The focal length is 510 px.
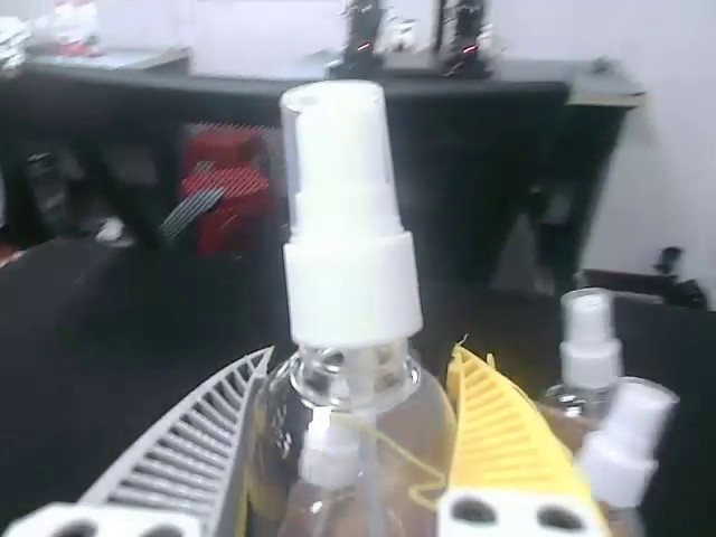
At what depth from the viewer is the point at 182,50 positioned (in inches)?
80.18

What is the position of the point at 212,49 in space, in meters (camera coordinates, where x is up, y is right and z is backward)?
(0.835, -0.523, -2.005)

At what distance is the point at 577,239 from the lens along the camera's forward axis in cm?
167.7

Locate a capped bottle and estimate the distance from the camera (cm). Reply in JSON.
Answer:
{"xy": [349, 281], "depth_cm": 8.9}

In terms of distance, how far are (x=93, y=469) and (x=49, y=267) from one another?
0.318m

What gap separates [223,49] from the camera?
1991 millimetres

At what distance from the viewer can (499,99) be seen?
0.378 meters

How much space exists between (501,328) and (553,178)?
4.326ft

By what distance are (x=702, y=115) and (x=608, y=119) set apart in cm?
27.6

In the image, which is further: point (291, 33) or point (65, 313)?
point (291, 33)

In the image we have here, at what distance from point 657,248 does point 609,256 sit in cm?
14.1

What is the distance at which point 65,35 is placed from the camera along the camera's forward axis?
2.115 meters

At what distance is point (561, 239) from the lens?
5.576 ft

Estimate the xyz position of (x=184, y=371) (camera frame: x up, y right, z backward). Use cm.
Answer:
(-9.1, -13.3, -42.2)

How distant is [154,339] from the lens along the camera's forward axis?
1.504 ft

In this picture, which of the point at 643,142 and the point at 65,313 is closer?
the point at 65,313

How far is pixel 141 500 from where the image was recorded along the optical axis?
0.079 meters

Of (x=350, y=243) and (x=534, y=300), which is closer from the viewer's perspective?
(x=350, y=243)
